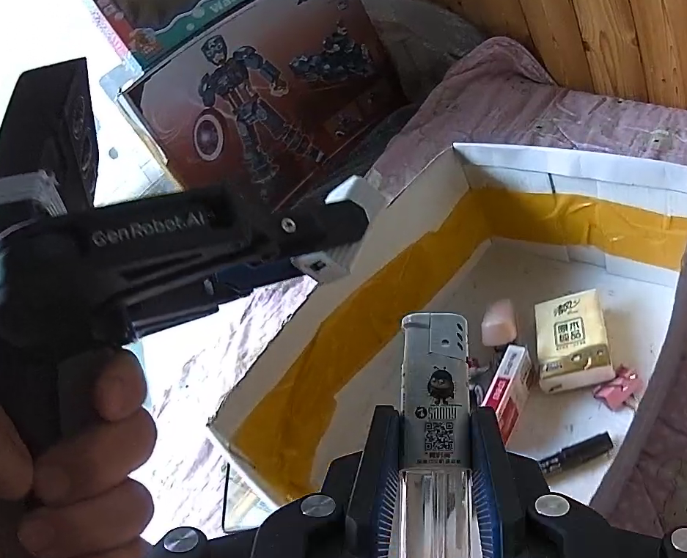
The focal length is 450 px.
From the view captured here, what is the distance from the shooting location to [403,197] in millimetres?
351

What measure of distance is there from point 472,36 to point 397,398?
58.5 centimetres

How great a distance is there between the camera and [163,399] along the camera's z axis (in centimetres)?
56.3

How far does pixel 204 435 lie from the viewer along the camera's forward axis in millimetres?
468

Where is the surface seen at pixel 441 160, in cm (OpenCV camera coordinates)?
(8.1, -10.2, 36.9)

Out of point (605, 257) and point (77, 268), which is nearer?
point (77, 268)

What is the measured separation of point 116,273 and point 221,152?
586mm

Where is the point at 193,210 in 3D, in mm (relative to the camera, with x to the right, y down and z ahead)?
(-43, -20, 124)

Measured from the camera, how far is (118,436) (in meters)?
0.14

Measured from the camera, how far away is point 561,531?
63mm

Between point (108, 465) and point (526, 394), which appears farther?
point (526, 394)

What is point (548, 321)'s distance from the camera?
31.4 centimetres

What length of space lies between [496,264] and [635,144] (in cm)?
24.4

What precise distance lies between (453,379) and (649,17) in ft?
1.83

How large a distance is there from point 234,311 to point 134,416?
0.47 meters

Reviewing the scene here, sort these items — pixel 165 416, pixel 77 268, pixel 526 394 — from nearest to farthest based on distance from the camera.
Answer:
pixel 77 268 → pixel 526 394 → pixel 165 416

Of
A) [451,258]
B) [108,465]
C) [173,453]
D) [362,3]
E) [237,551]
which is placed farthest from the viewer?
[362,3]

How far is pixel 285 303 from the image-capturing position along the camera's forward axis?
0.55m

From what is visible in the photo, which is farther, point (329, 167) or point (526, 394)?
point (329, 167)

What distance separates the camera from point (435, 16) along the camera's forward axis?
2.163 ft

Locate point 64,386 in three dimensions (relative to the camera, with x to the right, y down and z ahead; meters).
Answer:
(-0.095, 0.033, 0.126)

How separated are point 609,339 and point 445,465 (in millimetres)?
258

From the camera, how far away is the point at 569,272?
1.194 ft
